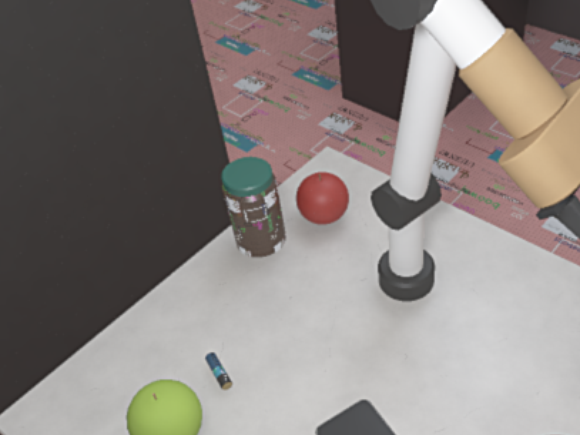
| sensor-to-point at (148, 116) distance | 48 in |
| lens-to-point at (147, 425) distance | 29 in |
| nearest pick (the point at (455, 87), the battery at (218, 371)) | The battery at (218, 371) |
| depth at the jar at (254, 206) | 36 in |
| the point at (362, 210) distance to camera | 40 in |
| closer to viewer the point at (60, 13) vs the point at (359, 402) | The point at (359, 402) |
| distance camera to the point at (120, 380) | 34 in |
